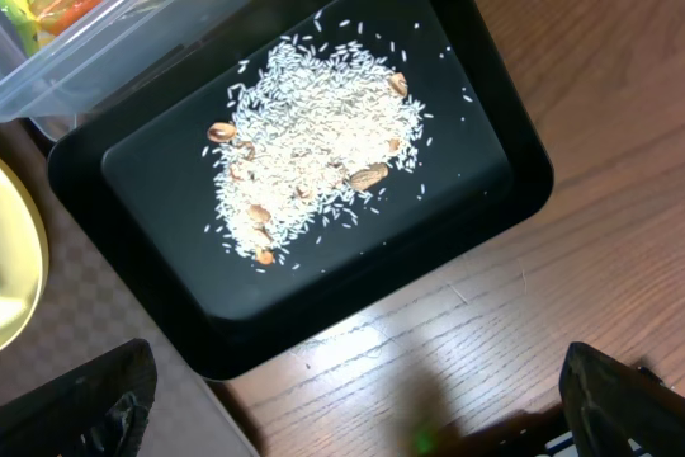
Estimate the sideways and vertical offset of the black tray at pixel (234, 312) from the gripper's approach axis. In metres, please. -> left by 0.092, then down by 0.119
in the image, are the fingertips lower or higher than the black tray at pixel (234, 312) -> lower
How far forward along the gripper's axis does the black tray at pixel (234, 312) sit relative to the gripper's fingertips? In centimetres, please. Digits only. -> 18.6
